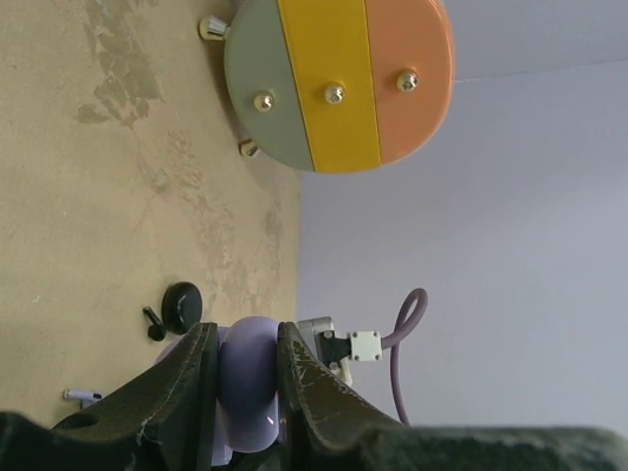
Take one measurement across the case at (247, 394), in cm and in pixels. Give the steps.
Actual span ≈ 4.1 cm
Edges: (247, 452), (248, 317)
Span in the image = √((248 − 247)² + (452 − 317)²) = 135 px
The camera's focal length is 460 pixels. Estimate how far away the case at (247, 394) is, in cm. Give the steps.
Distance from the camera = focal length × actual span ÷ span in the image = 460 × 4.1 ÷ 135 = 14.0 cm
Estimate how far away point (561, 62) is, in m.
0.78
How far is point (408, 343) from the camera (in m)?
0.78
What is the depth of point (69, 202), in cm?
30.2
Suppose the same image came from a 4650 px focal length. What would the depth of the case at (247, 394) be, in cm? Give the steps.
Distance from the camera = focal length × actual span ÷ span in the image = 4650 × 4.1 ÷ 135 = 141.2 cm
